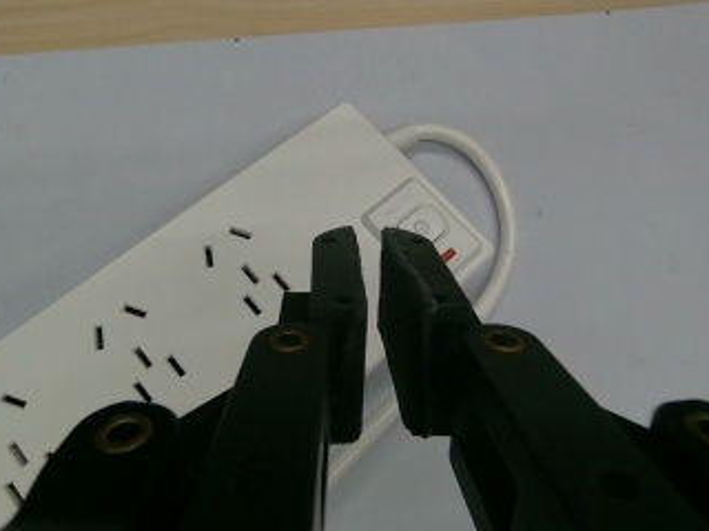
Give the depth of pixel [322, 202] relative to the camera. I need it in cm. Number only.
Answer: 17.5
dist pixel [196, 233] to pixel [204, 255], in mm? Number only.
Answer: 9
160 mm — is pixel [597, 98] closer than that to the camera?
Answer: no
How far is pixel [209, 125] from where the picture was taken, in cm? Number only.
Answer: 20.6
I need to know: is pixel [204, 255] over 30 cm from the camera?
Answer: no
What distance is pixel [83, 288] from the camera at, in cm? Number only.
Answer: 15.4
